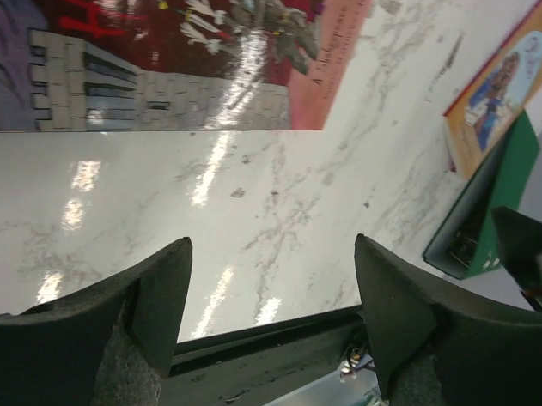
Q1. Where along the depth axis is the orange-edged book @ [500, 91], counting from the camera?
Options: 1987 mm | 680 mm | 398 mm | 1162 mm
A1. 398 mm

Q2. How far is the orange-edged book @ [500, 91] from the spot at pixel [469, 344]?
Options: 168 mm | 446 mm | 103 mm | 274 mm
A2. 446 mm

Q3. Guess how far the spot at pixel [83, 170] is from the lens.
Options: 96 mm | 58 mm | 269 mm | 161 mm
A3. 161 mm

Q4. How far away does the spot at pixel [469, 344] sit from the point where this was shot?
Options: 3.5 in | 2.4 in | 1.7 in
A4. 2.4 in

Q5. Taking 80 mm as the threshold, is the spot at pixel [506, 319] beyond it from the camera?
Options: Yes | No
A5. No

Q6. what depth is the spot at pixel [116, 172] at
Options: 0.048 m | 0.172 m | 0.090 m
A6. 0.172 m

